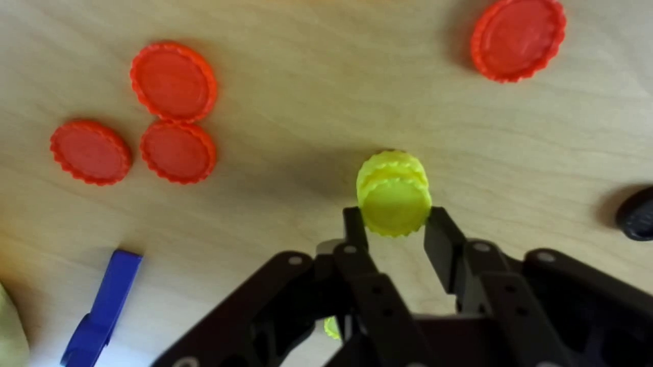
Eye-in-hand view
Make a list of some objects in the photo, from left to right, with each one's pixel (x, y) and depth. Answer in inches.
pale green object: [14, 349], 9.7 in
red bottle cap: [92, 152], 6.5 in
blue plastic clip: [94, 332], 8.1 in
red bottle cap: [175, 83], 5.8 in
red bottle cap: [181, 153], 6.5 in
red bottle cap: [513, 40], 5.3 in

